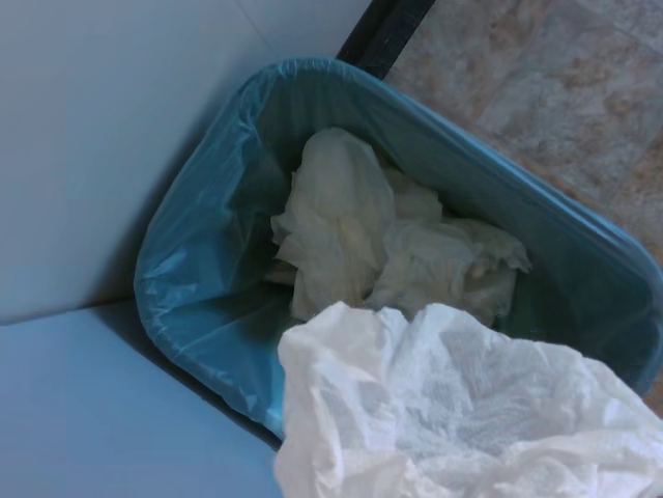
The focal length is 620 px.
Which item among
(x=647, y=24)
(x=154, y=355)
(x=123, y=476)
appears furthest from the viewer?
(x=647, y=24)

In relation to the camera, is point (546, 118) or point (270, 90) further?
point (546, 118)

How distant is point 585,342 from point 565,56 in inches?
16.14

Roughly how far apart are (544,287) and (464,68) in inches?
13.23

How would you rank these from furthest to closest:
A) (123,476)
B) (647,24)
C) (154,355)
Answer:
(647,24) > (154,355) > (123,476)

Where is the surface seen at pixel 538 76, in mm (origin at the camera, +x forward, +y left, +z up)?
(809, -256, 228)

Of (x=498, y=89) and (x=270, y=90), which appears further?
(x=498, y=89)

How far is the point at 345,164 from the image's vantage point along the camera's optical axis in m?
0.622

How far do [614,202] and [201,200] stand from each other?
1.834ft

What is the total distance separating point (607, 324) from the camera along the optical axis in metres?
0.541

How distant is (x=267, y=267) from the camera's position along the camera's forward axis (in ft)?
2.324

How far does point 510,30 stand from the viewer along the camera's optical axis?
807mm

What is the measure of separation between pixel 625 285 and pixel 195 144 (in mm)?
364

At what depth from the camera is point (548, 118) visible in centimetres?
81.3

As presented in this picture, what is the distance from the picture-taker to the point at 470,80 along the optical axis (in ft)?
2.689

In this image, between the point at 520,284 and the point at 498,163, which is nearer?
the point at 498,163

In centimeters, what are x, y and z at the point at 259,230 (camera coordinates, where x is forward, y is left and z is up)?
(65.7, 8.5, 2.3)

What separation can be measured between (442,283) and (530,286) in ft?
0.316

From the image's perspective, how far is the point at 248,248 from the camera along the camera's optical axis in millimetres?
647

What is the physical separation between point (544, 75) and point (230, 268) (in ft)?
1.585

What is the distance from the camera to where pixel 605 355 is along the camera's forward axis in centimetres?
54.5

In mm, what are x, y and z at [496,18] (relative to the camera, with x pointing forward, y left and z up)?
(808, -202, 302)

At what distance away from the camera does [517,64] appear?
811 millimetres
